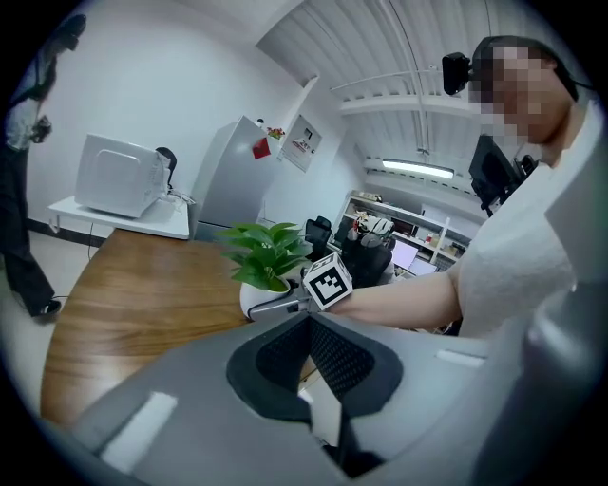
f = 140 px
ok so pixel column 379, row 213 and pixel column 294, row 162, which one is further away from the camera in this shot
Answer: pixel column 379, row 213
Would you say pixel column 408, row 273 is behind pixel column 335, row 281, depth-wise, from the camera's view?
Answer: Yes
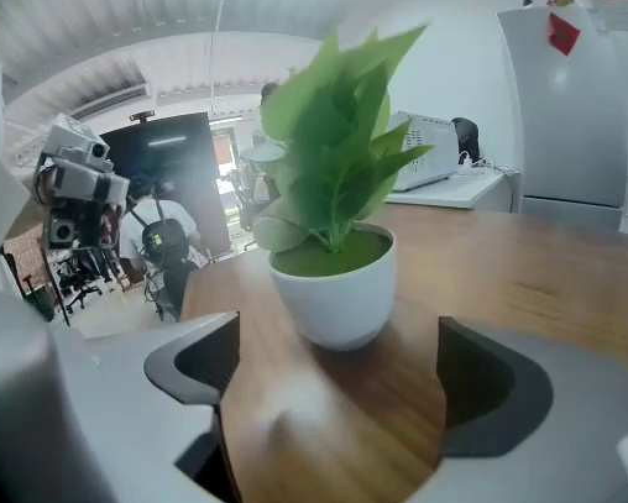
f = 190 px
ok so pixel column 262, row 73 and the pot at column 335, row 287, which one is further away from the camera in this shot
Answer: pixel column 262, row 73
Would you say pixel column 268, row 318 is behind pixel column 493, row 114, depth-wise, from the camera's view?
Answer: No
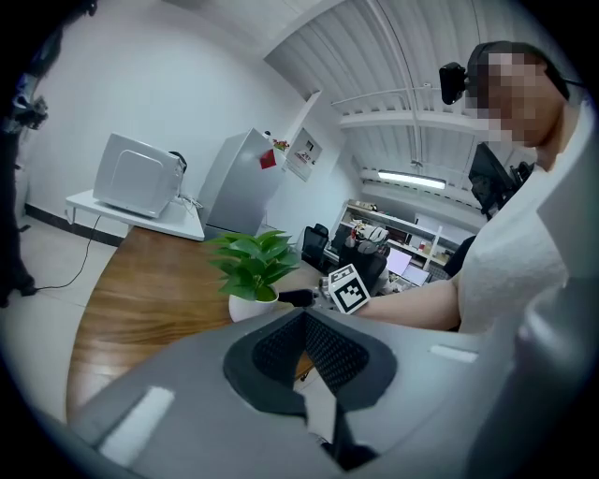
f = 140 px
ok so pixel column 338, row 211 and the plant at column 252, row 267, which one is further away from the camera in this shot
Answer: pixel column 338, row 211
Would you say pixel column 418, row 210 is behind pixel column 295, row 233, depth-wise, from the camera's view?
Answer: Yes
